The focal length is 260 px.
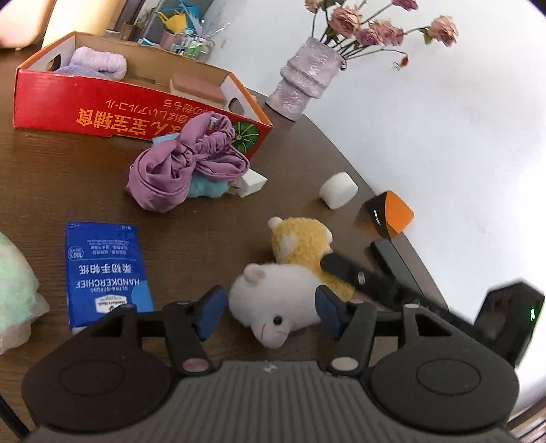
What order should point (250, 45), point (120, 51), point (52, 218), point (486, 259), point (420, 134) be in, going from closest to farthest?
point (52, 218)
point (120, 51)
point (486, 259)
point (420, 134)
point (250, 45)

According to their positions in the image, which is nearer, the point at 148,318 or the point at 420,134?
the point at 148,318

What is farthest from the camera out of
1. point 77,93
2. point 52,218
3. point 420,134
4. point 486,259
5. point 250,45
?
point 250,45

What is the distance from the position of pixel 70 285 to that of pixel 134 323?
0.073 m

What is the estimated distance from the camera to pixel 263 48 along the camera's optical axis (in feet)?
3.797

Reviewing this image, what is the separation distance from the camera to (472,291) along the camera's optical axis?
0.453 m

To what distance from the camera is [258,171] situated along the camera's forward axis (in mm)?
368

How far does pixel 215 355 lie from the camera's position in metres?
0.161

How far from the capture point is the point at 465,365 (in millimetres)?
46

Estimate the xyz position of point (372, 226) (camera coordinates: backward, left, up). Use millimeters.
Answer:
(-492, -206, 2)

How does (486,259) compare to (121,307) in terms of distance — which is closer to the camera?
(121,307)

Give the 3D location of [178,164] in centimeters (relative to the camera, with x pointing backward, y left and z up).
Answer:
(-19.7, 7.7, 5.2)

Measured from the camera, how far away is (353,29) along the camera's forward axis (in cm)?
38.2

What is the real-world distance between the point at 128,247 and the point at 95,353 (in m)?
0.108

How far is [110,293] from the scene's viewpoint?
0.121 meters

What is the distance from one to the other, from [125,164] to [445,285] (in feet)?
2.219

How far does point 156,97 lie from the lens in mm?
220

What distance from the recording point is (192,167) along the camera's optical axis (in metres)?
0.205

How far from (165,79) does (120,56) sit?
107mm

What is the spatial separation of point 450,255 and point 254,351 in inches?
21.88

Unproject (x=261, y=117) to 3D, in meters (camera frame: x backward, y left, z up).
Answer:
(-0.335, 0.015, 0.155)

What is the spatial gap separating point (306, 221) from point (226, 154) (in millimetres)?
105

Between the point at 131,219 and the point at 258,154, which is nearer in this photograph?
the point at 131,219
